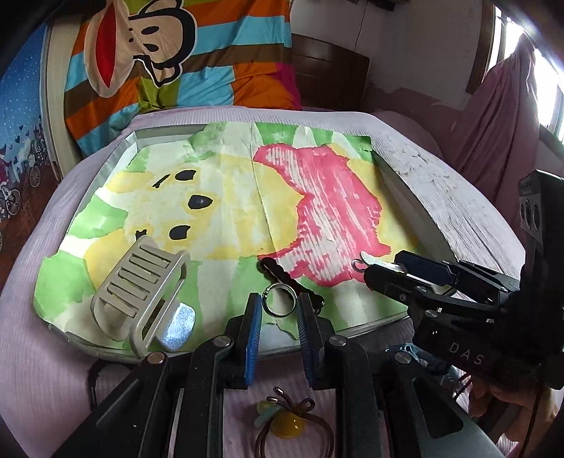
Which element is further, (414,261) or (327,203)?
(327,203)

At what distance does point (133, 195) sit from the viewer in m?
0.17

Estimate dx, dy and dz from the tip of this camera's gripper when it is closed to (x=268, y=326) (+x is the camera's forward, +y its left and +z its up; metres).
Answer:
(0.004, 0.007, -0.018)

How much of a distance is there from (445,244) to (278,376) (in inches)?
8.54

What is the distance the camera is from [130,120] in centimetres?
70.7

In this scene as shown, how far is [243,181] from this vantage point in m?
0.22

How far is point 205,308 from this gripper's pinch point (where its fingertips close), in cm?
4.8

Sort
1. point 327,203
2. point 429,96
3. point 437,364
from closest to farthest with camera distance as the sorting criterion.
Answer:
point 437,364, point 327,203, point 429,96

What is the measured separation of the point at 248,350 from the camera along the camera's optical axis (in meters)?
0.07

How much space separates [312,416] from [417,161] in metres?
0.41

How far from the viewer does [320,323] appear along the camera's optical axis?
0.09 metres

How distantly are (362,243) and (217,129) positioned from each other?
0.701 feet

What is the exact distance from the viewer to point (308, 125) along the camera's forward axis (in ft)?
0.96

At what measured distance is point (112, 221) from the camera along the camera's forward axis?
14.8 centimetres

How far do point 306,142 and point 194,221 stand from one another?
0.603ft

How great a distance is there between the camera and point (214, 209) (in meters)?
0.19

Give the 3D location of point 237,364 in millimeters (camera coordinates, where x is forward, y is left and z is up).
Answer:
(70, 15, -44)

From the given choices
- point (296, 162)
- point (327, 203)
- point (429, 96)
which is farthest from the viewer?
point (429, 96)

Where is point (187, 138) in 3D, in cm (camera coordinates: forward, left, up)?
(23.1, 11.4, 13.5)

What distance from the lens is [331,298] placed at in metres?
0.16

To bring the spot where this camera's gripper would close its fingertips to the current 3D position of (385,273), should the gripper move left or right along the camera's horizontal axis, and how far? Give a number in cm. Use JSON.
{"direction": "right", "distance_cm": 7.3}

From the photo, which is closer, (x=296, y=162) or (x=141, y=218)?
(x=141, y=218)

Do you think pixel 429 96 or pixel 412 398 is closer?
pixel 412 398

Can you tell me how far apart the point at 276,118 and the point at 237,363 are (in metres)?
0.34

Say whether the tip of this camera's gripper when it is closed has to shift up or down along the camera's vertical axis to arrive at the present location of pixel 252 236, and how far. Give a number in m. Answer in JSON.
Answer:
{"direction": "up", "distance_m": 0.042}

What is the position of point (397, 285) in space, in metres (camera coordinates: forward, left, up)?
(0.126, -0.078, -0.026)

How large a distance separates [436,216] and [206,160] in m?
0.31
